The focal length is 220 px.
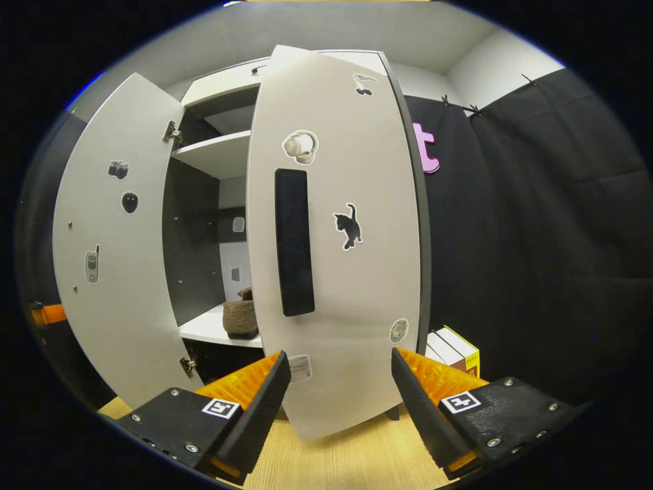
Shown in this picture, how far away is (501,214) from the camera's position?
2.449 ft

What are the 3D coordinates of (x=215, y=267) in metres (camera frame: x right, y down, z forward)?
(-0.349, 0.077, 0.617)

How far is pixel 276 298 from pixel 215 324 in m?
0.326

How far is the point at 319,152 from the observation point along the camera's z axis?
0.842 ft

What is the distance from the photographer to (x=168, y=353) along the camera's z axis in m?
0.302

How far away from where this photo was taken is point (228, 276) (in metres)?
0.657

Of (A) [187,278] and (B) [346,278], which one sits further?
(A) [187,278]

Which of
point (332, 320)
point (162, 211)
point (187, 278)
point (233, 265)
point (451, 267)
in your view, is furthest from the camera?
point (451, 267)

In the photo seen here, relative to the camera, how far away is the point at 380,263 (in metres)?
0.296

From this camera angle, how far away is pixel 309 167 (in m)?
0.251

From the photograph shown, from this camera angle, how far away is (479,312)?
29.67 inches

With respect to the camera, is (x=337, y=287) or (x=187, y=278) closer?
(x=337, y=287)

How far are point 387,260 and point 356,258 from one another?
0.172ft

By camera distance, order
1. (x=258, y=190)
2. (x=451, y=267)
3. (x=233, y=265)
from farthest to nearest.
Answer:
1. (x=451, y=267)
2. (x=233, y=265)
3. (x=258, y=190)

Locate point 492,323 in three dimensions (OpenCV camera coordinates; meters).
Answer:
(0.785, 0.420, 0.741)

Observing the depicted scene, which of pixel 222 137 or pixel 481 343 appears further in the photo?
pixel 481 343

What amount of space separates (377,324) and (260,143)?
1.049 ft

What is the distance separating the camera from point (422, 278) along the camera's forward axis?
329mm

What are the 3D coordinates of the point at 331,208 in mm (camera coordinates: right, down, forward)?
(6, -51, 265)

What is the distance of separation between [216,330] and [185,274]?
0.588ft

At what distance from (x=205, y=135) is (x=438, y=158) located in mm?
897

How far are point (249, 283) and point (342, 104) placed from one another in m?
0.611

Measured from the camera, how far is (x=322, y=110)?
0.257 m
